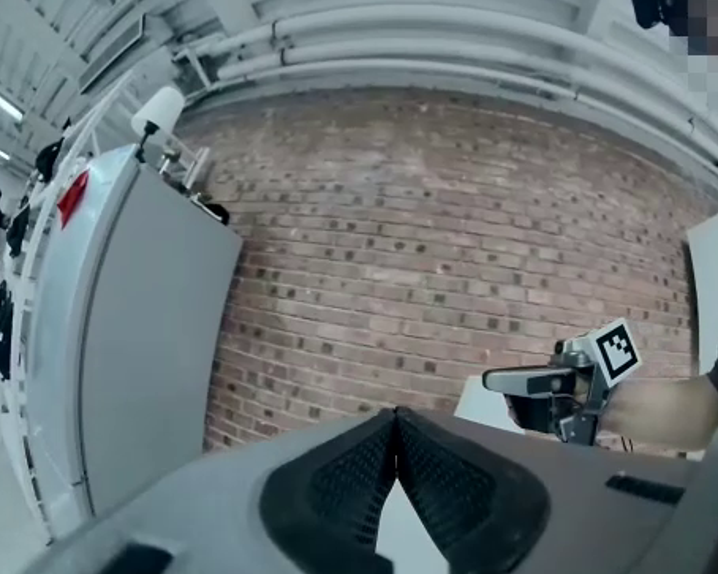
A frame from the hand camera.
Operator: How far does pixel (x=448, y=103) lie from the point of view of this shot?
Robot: 39.8 inches.
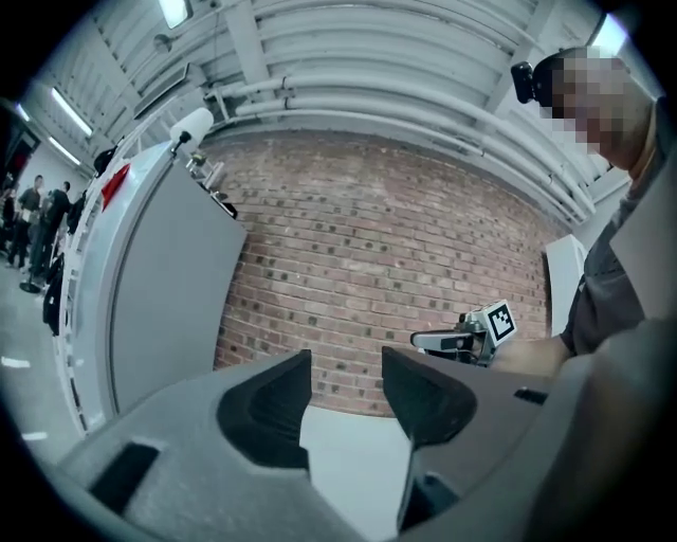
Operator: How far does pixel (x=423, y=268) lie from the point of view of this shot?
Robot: 30.4 inches.
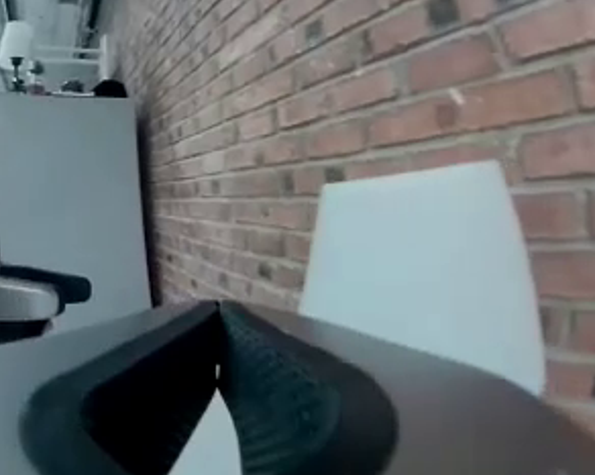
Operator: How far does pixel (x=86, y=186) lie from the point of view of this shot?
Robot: 33.4 inches.
